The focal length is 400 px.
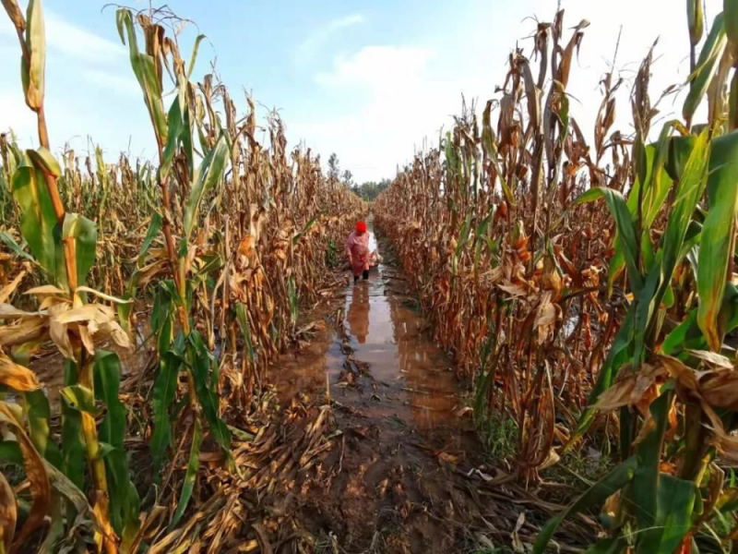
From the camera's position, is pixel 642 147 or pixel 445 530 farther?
pixel 445 530

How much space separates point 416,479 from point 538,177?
1.92m

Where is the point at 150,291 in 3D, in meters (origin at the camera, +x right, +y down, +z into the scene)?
(-3.81, 0.25, 6.98)

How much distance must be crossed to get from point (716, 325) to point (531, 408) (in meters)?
1.51

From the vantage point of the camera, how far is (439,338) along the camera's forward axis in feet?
16.7

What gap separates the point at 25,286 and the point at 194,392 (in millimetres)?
5141

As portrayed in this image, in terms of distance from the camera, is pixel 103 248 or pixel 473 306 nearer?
pixel 473 306

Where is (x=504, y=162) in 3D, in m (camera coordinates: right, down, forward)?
(0.92, -0.78, 2.72)

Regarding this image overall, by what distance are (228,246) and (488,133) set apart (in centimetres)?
190

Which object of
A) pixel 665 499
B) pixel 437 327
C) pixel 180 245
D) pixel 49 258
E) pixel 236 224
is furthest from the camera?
pixel 437 327

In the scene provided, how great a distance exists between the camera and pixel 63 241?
1275mm

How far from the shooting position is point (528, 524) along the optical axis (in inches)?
82.4

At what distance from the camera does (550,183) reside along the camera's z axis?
6.80ft

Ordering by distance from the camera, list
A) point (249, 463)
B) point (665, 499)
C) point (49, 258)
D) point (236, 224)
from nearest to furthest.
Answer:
point (665, 499)
point (49, 258)
point (249, 463)
point (236, 224)

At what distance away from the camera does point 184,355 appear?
6.30ft

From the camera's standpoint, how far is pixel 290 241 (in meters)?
4.55

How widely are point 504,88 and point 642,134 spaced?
152cm

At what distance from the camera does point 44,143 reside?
1258mm

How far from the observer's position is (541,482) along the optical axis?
236 centimetres

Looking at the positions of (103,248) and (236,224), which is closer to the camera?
(236,224)

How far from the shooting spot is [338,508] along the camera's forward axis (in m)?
2.24

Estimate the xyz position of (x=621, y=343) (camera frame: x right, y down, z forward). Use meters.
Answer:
(0.74, 0.19, 1.17)

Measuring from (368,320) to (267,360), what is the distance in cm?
247
